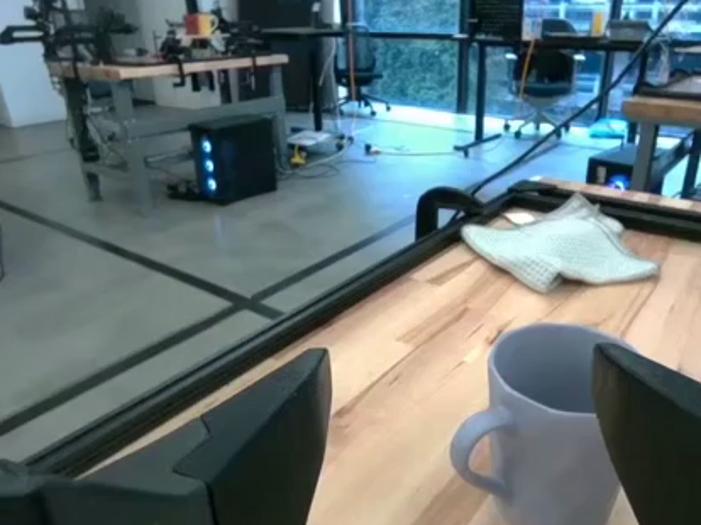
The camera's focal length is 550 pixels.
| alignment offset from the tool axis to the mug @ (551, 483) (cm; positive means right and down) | 6, 15 |
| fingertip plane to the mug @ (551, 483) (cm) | 14 |
